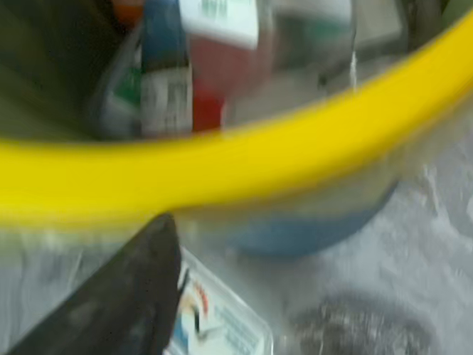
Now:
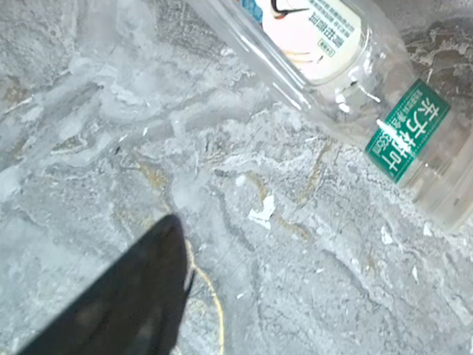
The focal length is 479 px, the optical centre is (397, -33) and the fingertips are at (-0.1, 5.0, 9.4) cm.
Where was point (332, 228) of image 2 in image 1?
out of view
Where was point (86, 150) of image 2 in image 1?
out of view
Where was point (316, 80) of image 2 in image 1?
out of view
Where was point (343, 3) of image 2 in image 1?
[251, 318]
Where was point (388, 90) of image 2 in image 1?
out of view
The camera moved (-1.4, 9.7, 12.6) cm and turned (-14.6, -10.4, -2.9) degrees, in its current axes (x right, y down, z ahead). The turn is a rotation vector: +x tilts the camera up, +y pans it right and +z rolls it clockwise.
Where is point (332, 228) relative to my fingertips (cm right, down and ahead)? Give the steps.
Same point in image 1: out of view, so can't triangulate
Depth ≈ 22.7 cm
Right of the camera ≈ -3.1 cm
Down from the camera ≈ 11.6 cm
From the fingertips = (right, down, depth) - fingertips = (-3.1, 11.6, 22.7) - (-0.1, 5.0, 9.4) = (-3.0, 6.6, 13.3) cm
If I closed now, would that point be between the fingertips? no
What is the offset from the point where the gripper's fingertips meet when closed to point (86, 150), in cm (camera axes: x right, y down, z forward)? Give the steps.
Same point in image 1: out of view, so can't triangulate
Depth ≈ 24.9 cm
Right of the camera ≈ -16.1 cm
Down from the camera ≈ 8.9 cm
From the fingertips = (right, down, depth) - fingertips = (-16.1, 8.9, 24.9) - (-0.1, 5.0, 9.4) = (-16.0, 3.9, 15.5) cm
If I closed now, would that point be between the fingertips? no
